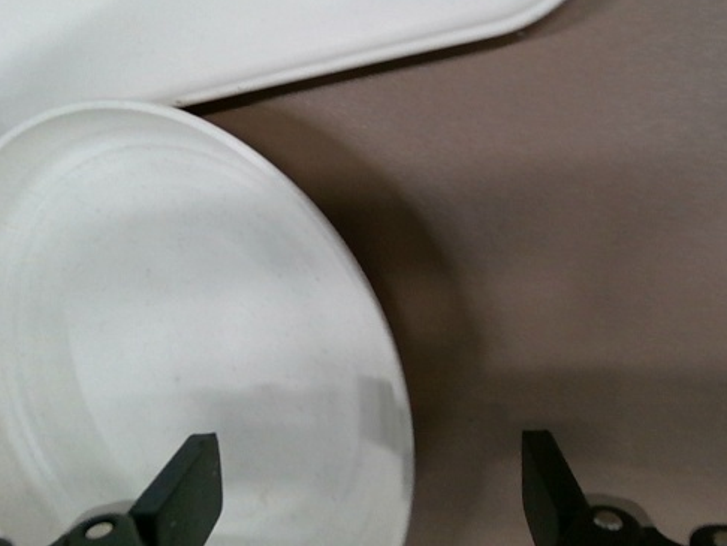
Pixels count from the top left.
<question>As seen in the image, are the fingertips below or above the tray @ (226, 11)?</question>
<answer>Below.</answer>
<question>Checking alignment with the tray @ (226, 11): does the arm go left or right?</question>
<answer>Left.</answer>
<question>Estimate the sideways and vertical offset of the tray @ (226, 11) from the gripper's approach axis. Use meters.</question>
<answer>0.044 meters to the left, 0.126 meters up.</answer>
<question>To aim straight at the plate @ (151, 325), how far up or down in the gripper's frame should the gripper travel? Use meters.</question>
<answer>0.022 meters up.</answer>
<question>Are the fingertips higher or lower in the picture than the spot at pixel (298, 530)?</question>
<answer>Higher.</answer>
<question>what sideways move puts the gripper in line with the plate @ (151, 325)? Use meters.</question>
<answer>0.083 meters to the left.</answer>
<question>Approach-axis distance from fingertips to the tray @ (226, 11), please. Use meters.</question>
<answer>Roughly 0.025 meters.</answer>
